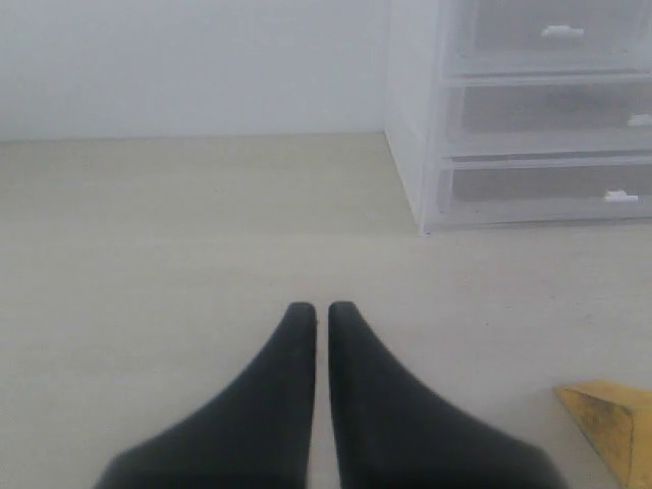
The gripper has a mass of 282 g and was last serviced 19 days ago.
Next, the distance between the point at [611, 418] and the spot at pixel [609, 204].
Roughly 256 mm in a straight line.

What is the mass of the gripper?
The gripper has a mass of 282 g.

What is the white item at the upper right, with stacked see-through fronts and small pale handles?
a drawer unit

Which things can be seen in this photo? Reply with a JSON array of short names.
["black gripper fingers", "white drawer unit", "yellow-orange angular object", "pale flat surface", "white wall or panel"]

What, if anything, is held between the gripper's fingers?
nothing

